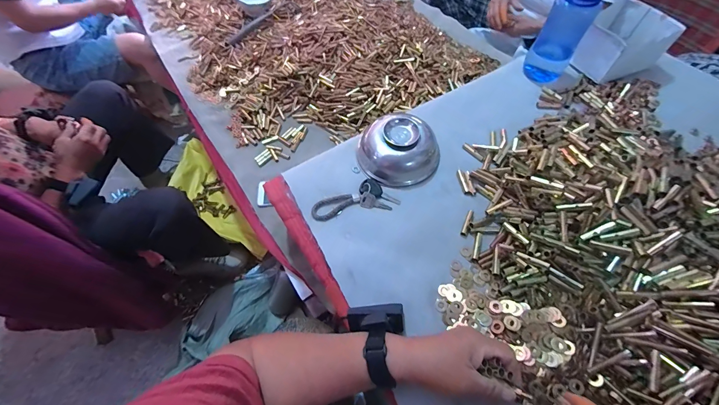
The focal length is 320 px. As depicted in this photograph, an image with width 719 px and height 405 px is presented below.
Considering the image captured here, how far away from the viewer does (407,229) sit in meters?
0.487

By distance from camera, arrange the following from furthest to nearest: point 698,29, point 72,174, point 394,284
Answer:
point 698,29, point 72,174, point 394,284

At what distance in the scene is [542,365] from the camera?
15.08 inches

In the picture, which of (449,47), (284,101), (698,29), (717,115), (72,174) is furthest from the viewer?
(698,29)

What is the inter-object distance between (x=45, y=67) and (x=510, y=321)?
160.8 centimetres

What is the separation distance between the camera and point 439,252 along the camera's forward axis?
1.521 ft

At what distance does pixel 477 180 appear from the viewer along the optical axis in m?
0.519

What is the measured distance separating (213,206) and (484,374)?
3.437 feet

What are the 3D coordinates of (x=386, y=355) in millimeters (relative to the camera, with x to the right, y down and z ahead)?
(30, 167, 346)

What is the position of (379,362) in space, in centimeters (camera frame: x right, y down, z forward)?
(2.2, 17.4, 34.4)

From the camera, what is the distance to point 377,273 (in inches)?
17.76

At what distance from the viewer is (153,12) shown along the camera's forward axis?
1213mm

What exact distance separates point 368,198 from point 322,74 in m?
0.553

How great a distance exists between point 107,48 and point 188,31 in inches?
12.54

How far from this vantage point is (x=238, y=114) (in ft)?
2.935

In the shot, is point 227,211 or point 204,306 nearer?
point 204,306

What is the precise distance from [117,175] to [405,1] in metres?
1.400

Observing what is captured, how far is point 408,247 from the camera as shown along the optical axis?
471 millimetres

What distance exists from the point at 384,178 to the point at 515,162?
0.210m

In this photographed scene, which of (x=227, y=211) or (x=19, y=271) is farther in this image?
(x=227, y=211)

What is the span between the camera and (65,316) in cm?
79.4

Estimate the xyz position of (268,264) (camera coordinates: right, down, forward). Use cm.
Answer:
(-30.3, 20.7, 105.5)

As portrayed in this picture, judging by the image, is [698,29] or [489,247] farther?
[698,29]
